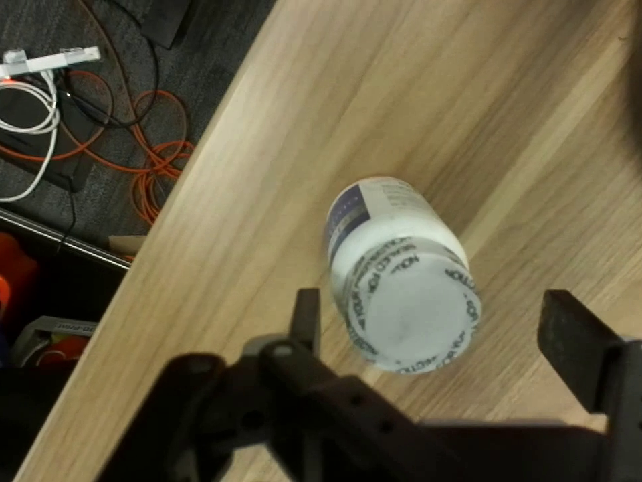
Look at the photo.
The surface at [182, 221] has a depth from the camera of 21.5 centimetres.
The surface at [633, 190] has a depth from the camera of 21.4 centimetres.
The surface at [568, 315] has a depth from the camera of 14.2 centimetres.
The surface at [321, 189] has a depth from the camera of 21.1 centimetres.
